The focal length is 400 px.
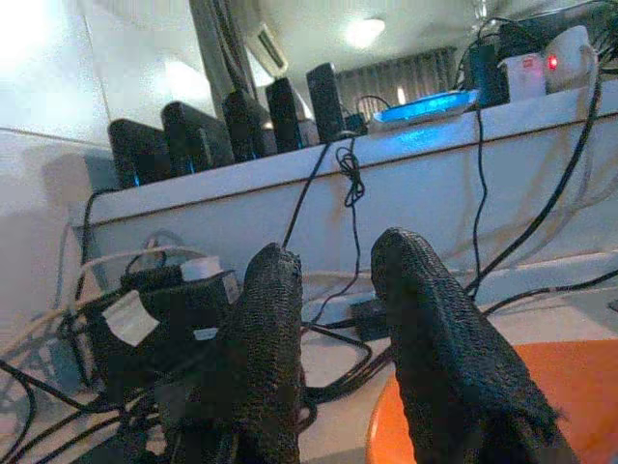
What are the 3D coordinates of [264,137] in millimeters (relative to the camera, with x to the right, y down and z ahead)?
(-74, -143, 593)

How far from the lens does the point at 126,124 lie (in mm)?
586

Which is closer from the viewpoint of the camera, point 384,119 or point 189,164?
point 384,119

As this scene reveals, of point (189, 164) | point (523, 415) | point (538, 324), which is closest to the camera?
point (523, 415)

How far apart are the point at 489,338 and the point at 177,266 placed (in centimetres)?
45.6

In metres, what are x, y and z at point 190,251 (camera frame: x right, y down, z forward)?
(-0.167, 0.026, 0.536)

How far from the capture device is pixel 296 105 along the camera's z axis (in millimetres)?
557

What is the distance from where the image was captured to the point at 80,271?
1.486 feet

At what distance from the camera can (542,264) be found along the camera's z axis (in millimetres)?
486

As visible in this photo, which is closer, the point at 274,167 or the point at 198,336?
the point at 198,336

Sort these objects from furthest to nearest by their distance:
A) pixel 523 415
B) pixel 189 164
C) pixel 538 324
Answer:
pixel 189 164 > pixel 538 324 > pixel 523 415

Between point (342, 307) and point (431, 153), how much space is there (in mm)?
223

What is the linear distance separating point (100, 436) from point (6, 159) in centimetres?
35.0

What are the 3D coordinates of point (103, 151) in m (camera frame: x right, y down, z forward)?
(-0.346, -0.135, 0.646)

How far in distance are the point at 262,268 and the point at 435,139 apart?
0.432m

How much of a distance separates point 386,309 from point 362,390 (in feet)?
0.969

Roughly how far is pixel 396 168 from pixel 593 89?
227 mm

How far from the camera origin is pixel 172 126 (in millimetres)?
554

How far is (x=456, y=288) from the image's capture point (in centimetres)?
7.3

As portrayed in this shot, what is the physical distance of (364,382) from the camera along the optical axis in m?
0.367

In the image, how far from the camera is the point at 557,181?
465 millimetres

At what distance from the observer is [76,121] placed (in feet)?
1.977

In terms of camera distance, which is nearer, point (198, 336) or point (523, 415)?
point (523, 415)
